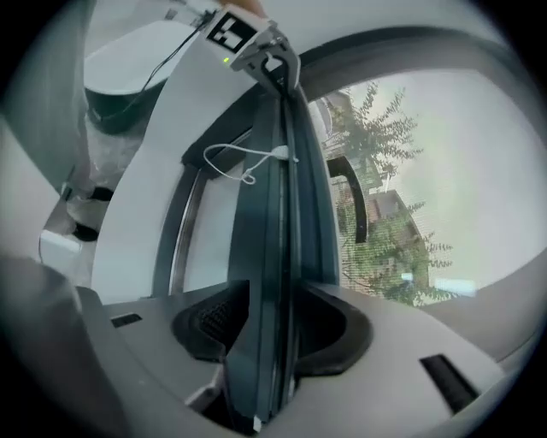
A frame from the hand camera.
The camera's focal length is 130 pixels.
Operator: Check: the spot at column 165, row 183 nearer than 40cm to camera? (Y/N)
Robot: N
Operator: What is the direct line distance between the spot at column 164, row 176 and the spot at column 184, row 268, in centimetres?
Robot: 49.9cm
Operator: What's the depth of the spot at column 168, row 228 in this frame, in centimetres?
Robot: 53.6cm
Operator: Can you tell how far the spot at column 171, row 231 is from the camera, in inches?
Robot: 21.3in
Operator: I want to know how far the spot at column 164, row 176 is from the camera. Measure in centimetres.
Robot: 57.1cm
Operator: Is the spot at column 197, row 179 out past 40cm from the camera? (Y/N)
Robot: Y
